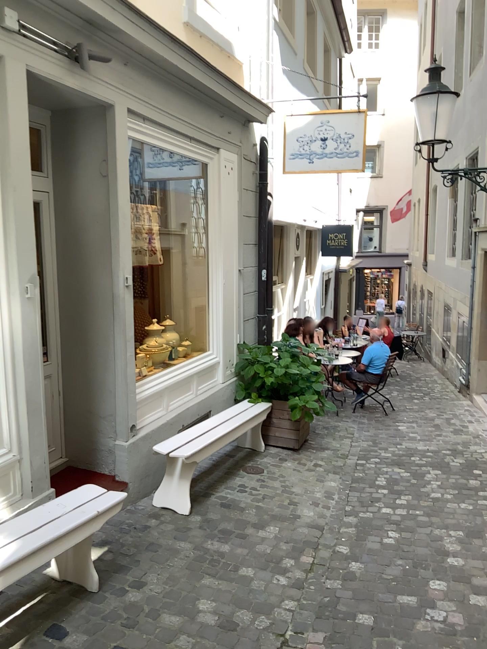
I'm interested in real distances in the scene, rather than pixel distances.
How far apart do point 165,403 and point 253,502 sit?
3.41 ft

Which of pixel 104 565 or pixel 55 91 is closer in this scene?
pixel 104 565

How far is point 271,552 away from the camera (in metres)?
3.31

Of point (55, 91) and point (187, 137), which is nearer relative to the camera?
point (55, 91)

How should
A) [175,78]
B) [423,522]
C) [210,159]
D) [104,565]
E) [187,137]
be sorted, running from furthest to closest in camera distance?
[210,159] → [187,137] → [175,78] → [423,522] → [104,565]

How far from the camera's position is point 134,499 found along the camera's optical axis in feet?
12.6

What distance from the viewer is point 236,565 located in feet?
10.2

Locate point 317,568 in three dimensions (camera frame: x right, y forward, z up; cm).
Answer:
(42, 315, -143)

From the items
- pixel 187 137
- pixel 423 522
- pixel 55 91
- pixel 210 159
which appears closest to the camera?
pixel 55 91

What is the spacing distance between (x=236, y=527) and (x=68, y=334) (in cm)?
178

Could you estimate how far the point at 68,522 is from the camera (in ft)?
8.24

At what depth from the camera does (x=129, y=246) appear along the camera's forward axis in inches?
176

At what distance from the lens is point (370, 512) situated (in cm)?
399

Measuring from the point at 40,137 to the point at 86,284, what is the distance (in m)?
1.02

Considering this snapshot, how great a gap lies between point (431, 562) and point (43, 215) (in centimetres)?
337

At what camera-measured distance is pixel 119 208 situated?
3.60 m

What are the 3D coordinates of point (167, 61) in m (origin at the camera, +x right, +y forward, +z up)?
(-0.53, 3.73, 1.80)

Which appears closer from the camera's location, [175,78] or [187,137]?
[175,78]

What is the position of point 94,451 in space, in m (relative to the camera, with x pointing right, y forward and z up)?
(-1.09, 3.91, -0.93)

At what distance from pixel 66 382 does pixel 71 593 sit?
5.26 feet

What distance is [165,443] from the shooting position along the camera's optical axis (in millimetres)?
3838

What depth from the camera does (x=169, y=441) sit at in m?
3.89

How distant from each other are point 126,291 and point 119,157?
89cm
